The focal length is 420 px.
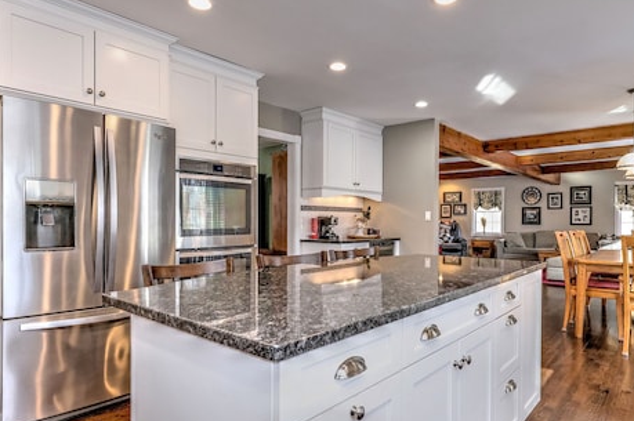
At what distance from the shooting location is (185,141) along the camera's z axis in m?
3.21

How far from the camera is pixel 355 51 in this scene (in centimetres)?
313

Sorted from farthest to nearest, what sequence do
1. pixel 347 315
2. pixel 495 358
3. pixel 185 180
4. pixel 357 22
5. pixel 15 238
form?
pixel 185 180
pixel 357 22
pixel 15 238
pixel 495 358
pixel 347 315

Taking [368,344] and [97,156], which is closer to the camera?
[368,344]

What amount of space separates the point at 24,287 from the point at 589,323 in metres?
4.89

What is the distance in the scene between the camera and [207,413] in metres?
1.02

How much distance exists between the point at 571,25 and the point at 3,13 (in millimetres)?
3211

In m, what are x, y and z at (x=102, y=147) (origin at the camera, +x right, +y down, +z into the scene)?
(-1.23, -0.36, 2.52)

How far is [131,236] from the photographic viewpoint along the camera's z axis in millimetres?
2616

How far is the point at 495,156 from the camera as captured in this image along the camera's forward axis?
6630 millimetres

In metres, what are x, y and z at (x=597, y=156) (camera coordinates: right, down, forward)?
(4.67, -0.89, 6.68)

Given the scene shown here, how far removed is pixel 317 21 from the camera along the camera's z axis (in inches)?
105

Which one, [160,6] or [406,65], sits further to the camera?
[406,65]

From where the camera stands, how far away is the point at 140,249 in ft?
8.68

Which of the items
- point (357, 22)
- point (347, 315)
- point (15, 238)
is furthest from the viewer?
point (357, 22)

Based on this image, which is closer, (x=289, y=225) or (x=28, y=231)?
(x=28, y=231)

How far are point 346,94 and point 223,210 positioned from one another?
5.69 feet

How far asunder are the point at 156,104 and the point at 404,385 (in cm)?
243

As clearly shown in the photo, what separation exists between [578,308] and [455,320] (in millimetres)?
3030

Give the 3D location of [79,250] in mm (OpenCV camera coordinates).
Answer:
(-1311, 226, 2416)

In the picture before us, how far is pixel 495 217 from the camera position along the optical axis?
10940 millimetres

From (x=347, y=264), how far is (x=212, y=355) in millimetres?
1378

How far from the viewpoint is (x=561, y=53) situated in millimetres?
3000
